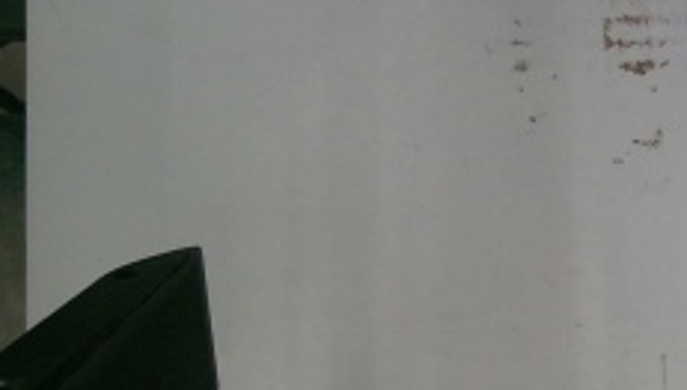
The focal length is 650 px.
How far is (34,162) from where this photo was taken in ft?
0.794

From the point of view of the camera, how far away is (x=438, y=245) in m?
0.246

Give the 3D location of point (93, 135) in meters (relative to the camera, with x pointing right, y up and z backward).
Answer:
(-0.086, 0.020, -0.245)

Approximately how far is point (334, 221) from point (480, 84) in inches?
3.18

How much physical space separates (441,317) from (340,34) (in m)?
0.116

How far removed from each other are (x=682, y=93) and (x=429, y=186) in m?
0.122

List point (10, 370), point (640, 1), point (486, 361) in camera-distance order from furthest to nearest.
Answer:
point (640, 1) > point (486, 361) > point (10, 370)

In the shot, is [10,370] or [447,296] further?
[447,296]

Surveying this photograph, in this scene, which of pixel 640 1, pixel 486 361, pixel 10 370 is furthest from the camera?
pixel 640 1

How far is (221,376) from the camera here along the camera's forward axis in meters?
0.233

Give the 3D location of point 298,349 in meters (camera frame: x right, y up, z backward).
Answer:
(-0.015, -0.056, -0.237)

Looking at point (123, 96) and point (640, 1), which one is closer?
point (123, 96)

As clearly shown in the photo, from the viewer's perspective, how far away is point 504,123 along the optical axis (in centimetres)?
25.6

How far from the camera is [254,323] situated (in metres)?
0.237

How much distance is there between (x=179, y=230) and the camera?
24.1 cm

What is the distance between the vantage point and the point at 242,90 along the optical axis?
0.251 m

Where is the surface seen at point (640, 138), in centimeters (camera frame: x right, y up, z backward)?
(12.6, 2.5, -26.0)

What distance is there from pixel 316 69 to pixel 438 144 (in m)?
0.054

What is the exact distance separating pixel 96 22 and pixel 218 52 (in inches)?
1.67

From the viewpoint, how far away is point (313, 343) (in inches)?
9.33

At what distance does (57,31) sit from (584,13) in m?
0.203

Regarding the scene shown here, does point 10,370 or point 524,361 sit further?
point 524,361

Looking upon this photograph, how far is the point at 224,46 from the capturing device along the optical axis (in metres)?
0.254
